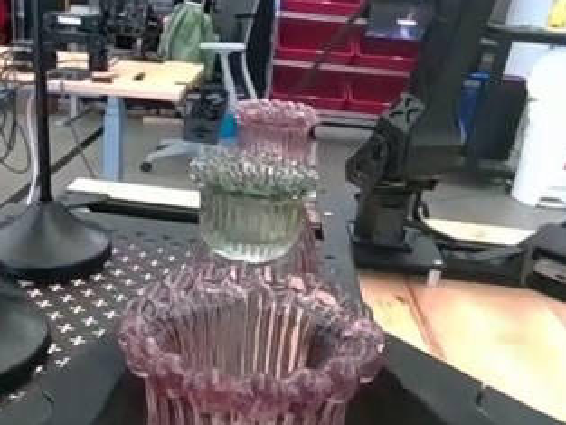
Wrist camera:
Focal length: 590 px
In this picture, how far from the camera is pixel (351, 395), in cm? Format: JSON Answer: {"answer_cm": 8.6}
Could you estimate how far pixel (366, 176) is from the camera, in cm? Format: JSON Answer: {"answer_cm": 63.7}
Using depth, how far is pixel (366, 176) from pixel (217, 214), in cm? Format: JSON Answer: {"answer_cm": 47.8}
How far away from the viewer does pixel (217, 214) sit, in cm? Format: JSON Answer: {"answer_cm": 17.2}
